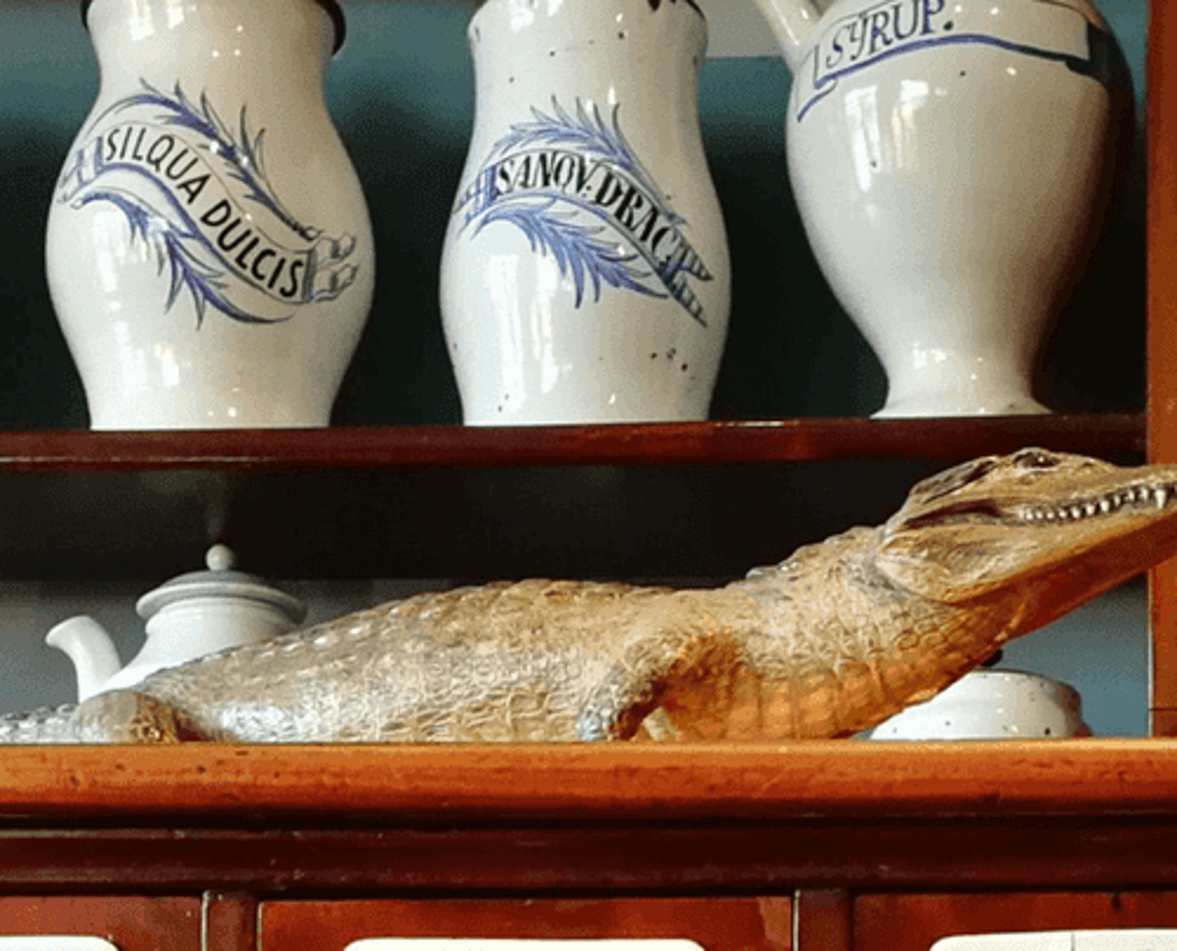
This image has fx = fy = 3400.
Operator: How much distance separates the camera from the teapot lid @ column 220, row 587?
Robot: The teapot lid @ column 220, row 587 sits 215.6 cm from the camera.
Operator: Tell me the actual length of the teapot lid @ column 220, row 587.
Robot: At full length, the teapot lid @ column 220, row 587 measures close to 10.5 cm.
